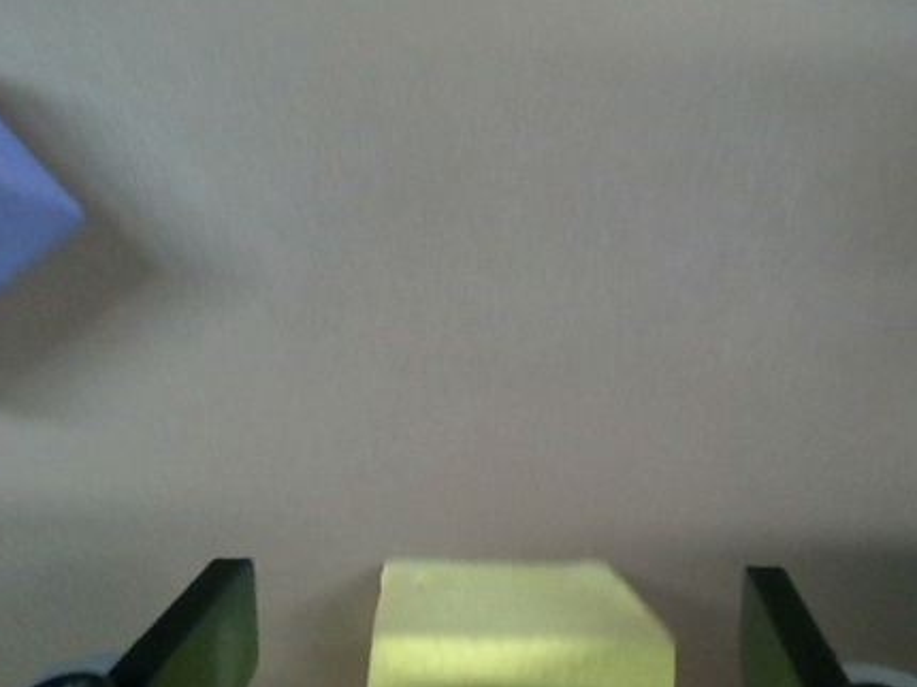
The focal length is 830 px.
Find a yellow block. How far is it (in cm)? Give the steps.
Pixel: (519, 675)
Edges: (369, 679), (672, 679)
Size in the image = 672 - 369 = 303 px
Real size: about 5.7 cm
Distance from the camera = focal length * real size / size in the image = 830 * 5.7 / 303 = 15.6 cm
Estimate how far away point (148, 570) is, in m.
0.202
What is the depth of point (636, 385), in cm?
22.2
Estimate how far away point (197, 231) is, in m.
0.211
